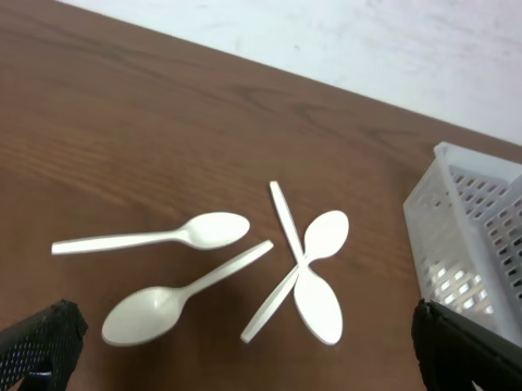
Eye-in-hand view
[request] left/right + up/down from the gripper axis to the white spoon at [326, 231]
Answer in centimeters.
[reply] 8.5 cm right / 11.9 cm down
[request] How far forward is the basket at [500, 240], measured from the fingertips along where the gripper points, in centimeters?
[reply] 26.1 cm
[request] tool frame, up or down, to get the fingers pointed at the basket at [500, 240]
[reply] down
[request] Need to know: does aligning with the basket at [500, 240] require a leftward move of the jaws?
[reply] no
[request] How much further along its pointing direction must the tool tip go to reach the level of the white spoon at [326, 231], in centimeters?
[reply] 23.6 cm
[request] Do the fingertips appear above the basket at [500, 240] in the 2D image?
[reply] no
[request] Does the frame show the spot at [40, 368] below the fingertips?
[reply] yes
